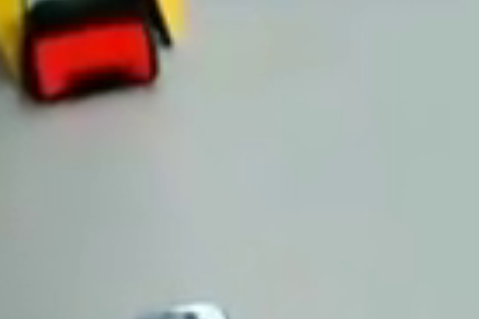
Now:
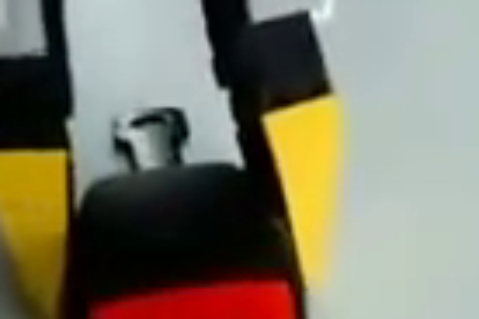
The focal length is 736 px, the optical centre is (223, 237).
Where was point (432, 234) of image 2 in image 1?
[257, 19]
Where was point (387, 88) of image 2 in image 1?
out of view
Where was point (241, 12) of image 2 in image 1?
out of view
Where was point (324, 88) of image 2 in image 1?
out of view
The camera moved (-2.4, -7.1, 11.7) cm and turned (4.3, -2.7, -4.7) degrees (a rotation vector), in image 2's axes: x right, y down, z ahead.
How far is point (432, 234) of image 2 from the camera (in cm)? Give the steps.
In image 1: (257, 19)
Lens distortion: too large to triangulate
Depth: about 21.3 cm
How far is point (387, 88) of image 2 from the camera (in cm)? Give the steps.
In image 1: out of view, so can't triangulate
Depth: about 30.4 cm
